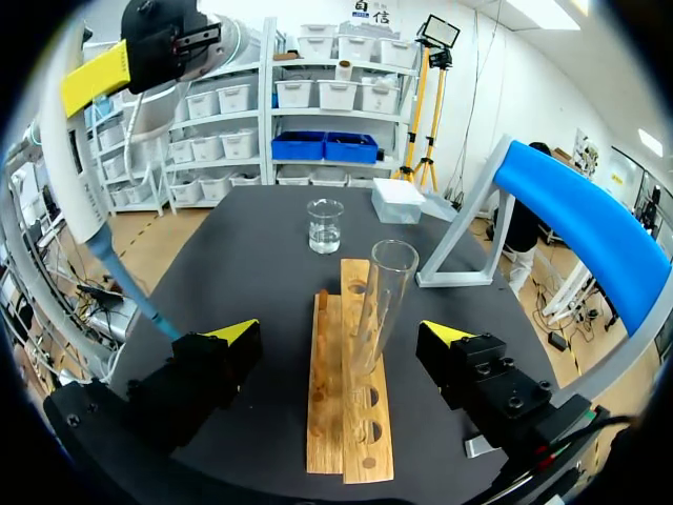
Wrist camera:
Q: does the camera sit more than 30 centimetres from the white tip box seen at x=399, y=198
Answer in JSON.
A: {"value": true}
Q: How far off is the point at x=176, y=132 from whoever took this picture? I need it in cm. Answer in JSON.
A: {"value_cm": 179}
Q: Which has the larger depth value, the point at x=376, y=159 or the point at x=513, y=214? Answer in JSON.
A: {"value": "point at x=376, y=159"}
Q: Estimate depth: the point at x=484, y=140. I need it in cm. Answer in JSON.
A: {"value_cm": 199}
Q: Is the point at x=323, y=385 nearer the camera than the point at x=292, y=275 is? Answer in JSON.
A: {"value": true}
